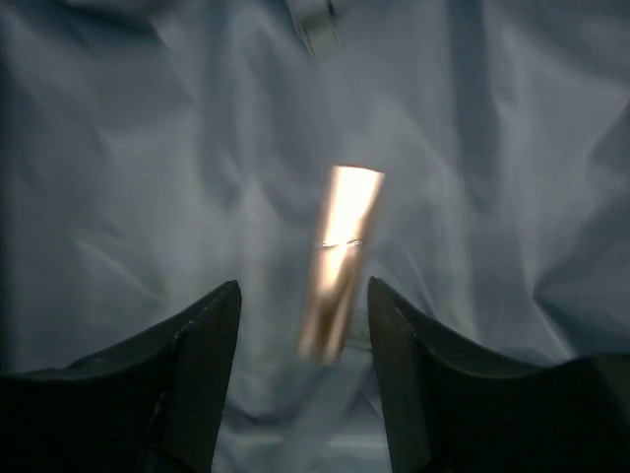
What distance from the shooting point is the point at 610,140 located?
0.27 metres

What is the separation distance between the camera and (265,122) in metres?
0.29

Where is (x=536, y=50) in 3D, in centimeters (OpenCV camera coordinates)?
(16.5, -14.1, 28.8)

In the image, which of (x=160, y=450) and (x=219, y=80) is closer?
(x=160, y=450)

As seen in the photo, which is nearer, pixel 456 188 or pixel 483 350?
pixel 483 350

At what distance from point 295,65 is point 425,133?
112 mm

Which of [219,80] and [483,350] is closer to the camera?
[483,350]

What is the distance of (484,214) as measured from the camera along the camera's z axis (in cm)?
28.0

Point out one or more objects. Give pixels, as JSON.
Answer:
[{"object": "blurred gold tube", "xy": [340, 261]}]

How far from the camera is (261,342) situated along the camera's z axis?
0.911ft

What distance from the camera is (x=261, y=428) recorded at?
0.26 meters

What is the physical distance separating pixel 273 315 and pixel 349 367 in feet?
0.21

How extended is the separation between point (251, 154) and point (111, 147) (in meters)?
0.10

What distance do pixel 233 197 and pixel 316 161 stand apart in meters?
0.07

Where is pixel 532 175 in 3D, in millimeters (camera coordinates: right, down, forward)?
(155, -46, 279)

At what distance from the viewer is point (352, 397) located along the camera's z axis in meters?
0.24

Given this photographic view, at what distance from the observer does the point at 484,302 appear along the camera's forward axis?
0.28 metres

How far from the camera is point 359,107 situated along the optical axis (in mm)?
296
